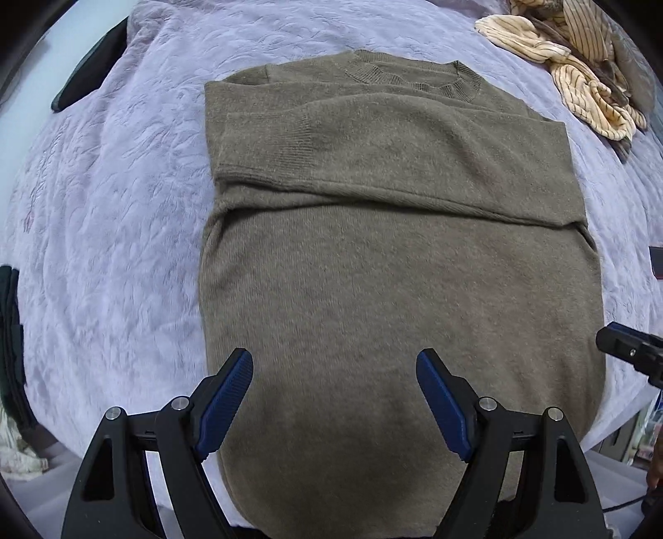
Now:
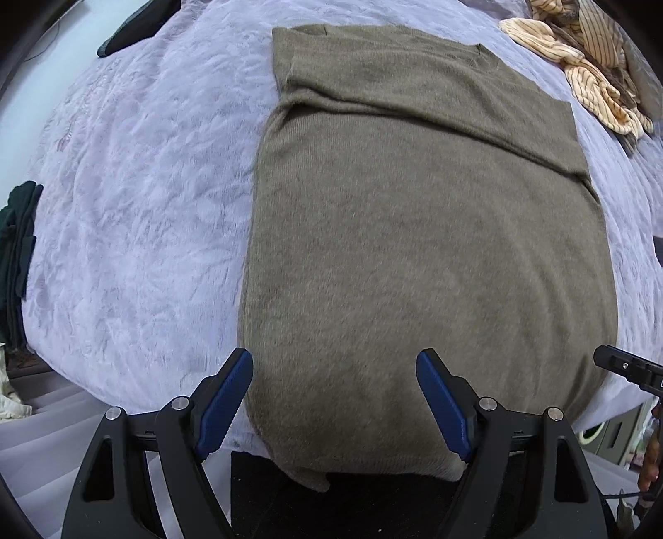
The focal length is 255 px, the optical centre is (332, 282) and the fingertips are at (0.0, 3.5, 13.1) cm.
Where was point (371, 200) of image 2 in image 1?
[325, 333]
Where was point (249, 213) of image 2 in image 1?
[204, 353]
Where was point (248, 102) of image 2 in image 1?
[183, 200]
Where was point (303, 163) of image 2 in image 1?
[247, 293]
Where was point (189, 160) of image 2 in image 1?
[137, 283]
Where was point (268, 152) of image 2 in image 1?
[208, 285]
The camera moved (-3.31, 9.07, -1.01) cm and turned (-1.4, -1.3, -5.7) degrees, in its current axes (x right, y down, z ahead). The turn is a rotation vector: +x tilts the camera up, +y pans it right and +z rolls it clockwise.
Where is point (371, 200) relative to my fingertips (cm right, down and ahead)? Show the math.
In image 1: (325, 333)
Lens distortion: small
With the camera's turn undone = (325, 333) rotated by (1.4, 1.3, 5.7) degrees = (326, 326)
Disparity in y = 326 - 200 = 126 px
Pixels from centre = 326 - 282 = 44 px
Depth = (focal length * move down - pixels from centre * move ahead) / disparity = (255 * 9.07 - 44 * (-1.01)) / 126 = (2312.85 - (-44.44)) / 126 = 2357.29 / 126 = 18.7 cm
Right of the camera ≈ 3.0 cm
Down from the camera ≈ -6.2 cm
From the fingertips = (right, down, depth) - fingertips = (3.0, -6.2, 18.7) - (0.0, 3.5, 13.1) = (3.0, -9.7, 5.6) cm
Is that point where the fingertips would close? no
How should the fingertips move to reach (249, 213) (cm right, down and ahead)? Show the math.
In image 1: (204, 353)
Lens distortion: too large to triangulate
Depth by eye ≈ 18.2 cm
Right of the camera ≈ -6.4 cm
Down from the camera ≈ -5.2 cm
From the fingertips = (right, down, depth) - fingertips = (-6.4, -5.2, 18.2) - (0.0, 3.5, 13.1) = (-6.4, -8.7, 5.1) cm
Is that point where the fingertips would close? no
